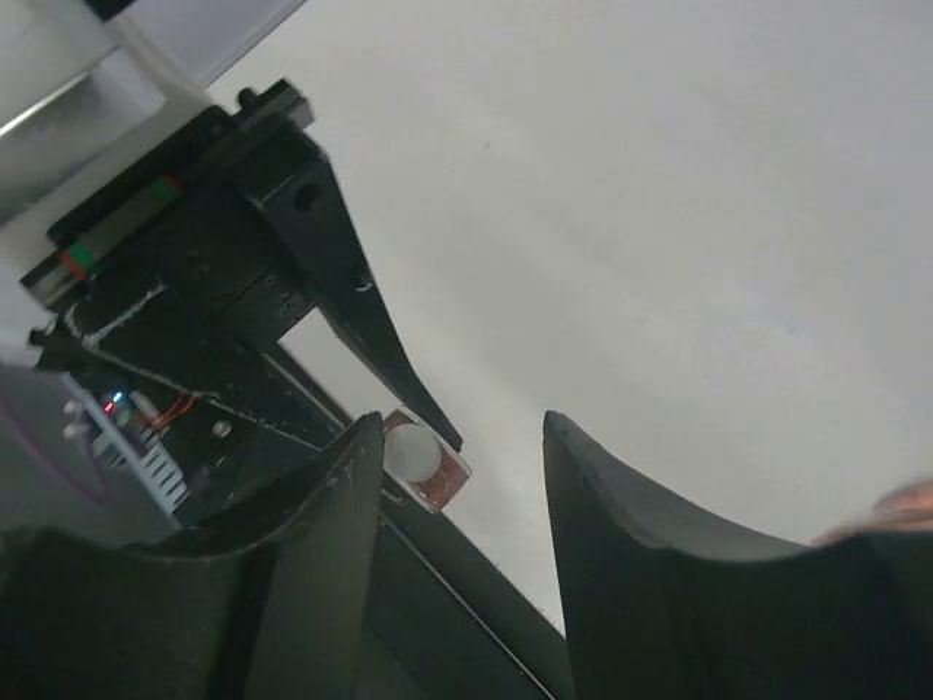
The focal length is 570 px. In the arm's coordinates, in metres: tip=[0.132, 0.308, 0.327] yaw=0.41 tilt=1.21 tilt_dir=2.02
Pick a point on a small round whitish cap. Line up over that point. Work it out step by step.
Small round whitish cap: at (413, 448)
Going straight down, the gripper lands at: (512, 506)
Offset right in the image ≈ -0.019 m
Offset up in the image ≈ -0.001 m
Image right, in the arm's axes = (cos(yaw), sin(yaw)) = (cos(0.41), sin(0.41)) = (0.917, 0.399)
Image up, in the arm's axes = (-sin(yaw), cos(yaw)) = (-0.399, 0.917)
Move = offset right * image right + offset up * image up = -0.019 * (0.917, 0.399) + (-0.001) * (-0.399, 0.917) = (-0.017, -0.008) m
Target = tip + move = (0.132, 0.308) + (-0.017, -0.008) = (0.115, 0.300) m
Distance to move = sqrt((-0.017)^2 + (-0.008)^2) = 0.019 m
Lined up before moving (within 0.02 m)? 0.019 < 0.02, so yes
